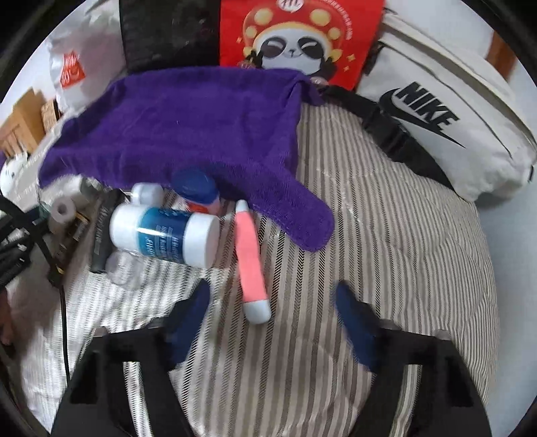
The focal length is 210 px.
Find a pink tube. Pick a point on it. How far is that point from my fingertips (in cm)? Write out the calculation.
Where the fingertips would meet: at (274, 285), depth ≈ 12.9 cm
Pink tube: at (248, 255), depth ≈ 13.4 cm
Ahead = object depth - fingertip depth = 13.4 - 12.9 = 0.5 cm
Right of the fingertips ≈ -1.7 cm
Down from the fingertips ≈ -1.9 cm
Straight-line distance = √(ahead² + right² + down²) = √(0.5² + (-1.7)² + (-1.9)²) = 2.6 cm
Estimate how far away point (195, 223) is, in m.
0.116
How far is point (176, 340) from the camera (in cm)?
6.5
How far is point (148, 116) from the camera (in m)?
0.213
